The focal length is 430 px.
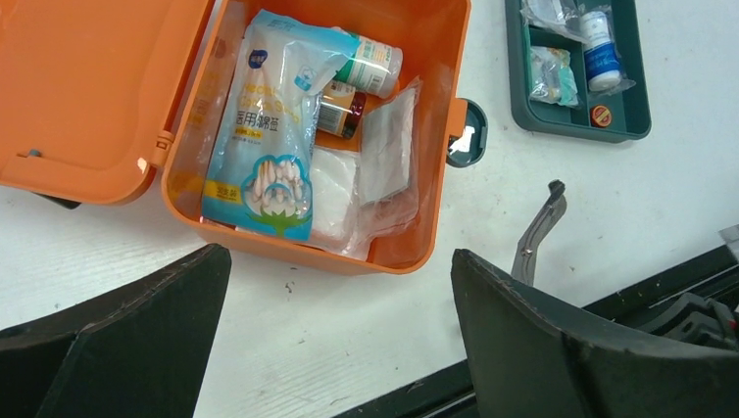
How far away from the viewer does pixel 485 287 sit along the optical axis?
0.365 feet

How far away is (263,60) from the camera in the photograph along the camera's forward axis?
0.31m

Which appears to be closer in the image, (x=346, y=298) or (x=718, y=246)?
(x=346, y=298)

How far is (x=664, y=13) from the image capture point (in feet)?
1.77

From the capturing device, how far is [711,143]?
20.32 inches

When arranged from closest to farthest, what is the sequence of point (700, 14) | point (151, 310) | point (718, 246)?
point (151, 310) → point (718, 246) → point (700, 14)

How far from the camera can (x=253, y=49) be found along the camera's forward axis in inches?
12.42

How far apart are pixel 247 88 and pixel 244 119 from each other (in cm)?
2.4

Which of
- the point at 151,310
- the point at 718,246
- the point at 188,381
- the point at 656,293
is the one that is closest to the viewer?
the point at 151,310

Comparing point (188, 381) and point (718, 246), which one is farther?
point (718, 246)

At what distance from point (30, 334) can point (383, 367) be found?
1.027 feet

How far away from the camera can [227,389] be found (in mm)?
318

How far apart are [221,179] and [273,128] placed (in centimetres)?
5.7

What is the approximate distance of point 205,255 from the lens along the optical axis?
0.421 ft

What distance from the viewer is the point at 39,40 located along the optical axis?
0.25m

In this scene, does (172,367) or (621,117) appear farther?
(621,117)

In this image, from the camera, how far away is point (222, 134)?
1.057 feet

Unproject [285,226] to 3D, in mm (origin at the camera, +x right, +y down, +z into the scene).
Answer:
(-64, 13, 322)

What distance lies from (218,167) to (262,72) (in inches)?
3.14

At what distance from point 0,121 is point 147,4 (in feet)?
0.37

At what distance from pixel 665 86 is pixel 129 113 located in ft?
1.87

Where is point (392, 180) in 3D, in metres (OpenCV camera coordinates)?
(0.017, -0.022, 0.331)

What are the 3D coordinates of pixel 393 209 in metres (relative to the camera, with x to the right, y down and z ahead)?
(0.017, 0.001, 0.316)
